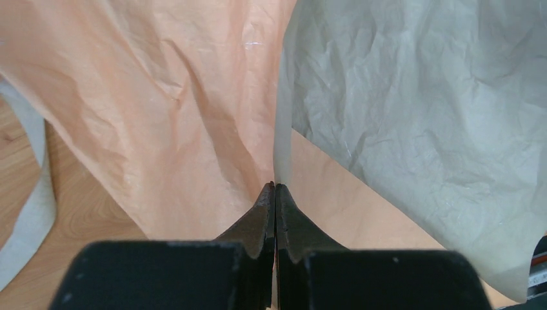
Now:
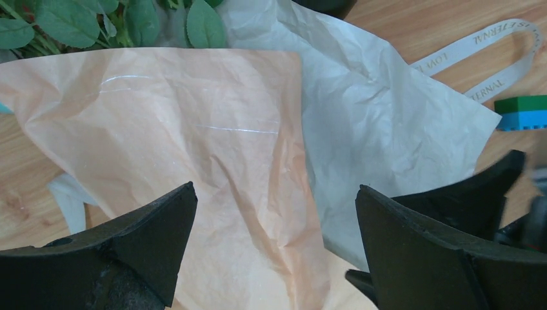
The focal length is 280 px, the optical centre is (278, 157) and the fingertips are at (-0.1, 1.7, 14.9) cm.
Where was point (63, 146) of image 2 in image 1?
out of view
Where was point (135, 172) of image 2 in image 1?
[80, 65]
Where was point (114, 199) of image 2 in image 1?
[50, 95]
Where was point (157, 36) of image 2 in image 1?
out of view
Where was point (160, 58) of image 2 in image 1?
out of view
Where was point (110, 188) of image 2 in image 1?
[43, 78]
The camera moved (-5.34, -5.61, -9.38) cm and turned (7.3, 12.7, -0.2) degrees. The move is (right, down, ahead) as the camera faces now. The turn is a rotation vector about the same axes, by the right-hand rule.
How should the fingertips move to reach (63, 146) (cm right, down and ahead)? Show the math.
Same point in image 1: out of view, so can't triangulate
Estimated depth ≈ 22.6 cm
Right of the camera ≈ -17.6 cm
Down from the camera ≈ -0.9 cm
Offset = (right, down, depth) − fingertips = (-17.6, -0.9, 22.6) − (-0.1, 1.7, 14.9) = (-17.5, -2.6, 7.7) cm
Between the fingers? no
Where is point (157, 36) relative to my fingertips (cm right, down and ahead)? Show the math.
Same point in image 1: out of view, so can't triangulate
Estimated depth ≈ 26.3 cm
Right of the camera ≈ -11.5 cm
Down from the camera ≈ -11.5 cm
Offset = (right, down, depth) − fingertips = (-11.5, -11.5, 26.3) − (-0.1, 1.7, 14.9) = (-11.4, -13.2, 11.4) cm
Between the fingers? no
